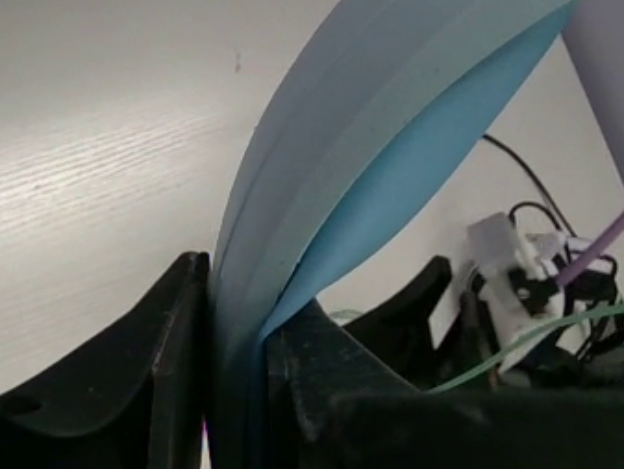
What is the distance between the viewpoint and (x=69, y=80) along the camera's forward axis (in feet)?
1.764

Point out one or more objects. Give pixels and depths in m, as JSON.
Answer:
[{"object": "headband", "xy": [408, 86], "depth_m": 0.091}]

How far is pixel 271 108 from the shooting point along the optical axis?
4.27 inches

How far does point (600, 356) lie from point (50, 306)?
1.179 ft

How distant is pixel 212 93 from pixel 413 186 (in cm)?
51.6

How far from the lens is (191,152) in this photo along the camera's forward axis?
584 mm

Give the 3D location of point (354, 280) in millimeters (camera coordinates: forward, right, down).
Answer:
(646, 37, 40)

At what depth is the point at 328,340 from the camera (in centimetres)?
9.9

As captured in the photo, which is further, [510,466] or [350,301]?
[350,301]

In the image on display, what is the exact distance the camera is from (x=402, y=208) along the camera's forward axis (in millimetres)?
111

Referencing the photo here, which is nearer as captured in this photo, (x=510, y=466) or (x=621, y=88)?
(x=510, y=466)

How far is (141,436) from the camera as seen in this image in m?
0.071

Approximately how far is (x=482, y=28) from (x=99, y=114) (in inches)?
19.62

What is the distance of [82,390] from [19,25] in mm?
515

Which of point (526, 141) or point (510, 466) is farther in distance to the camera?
point (526, 141)

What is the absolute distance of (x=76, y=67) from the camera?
542 mm

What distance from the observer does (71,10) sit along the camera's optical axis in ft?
1.801

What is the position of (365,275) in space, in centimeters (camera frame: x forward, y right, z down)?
(65.4, 4.7, 3.5)
